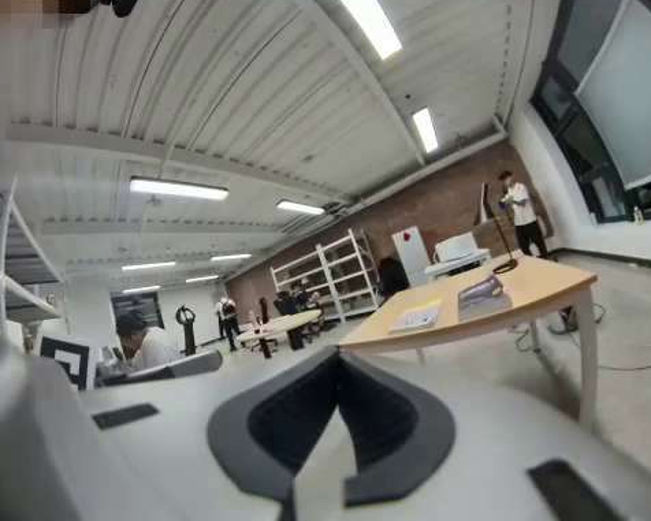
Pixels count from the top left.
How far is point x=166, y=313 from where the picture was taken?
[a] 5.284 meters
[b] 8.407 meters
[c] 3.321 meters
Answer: a
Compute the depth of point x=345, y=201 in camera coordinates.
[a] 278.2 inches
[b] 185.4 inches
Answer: b
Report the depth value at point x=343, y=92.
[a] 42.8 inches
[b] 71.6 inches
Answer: b
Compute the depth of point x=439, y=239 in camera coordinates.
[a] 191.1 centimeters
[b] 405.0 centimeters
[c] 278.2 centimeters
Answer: b
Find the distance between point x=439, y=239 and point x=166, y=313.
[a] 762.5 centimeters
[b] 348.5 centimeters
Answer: a
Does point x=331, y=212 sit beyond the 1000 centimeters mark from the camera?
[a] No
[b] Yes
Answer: a
